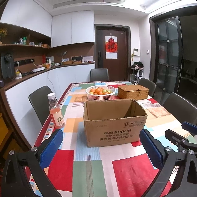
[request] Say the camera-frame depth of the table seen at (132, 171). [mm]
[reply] ~238 millimetres
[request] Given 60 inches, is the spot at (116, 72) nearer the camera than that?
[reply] no
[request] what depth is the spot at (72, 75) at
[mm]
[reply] ~2066 millimetres
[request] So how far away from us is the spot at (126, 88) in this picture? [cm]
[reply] ~75.4 centimetres
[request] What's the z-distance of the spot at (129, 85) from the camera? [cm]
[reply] ~82.5 centimetres
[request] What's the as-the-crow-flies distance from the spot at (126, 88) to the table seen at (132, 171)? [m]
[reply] ~0.629 metres
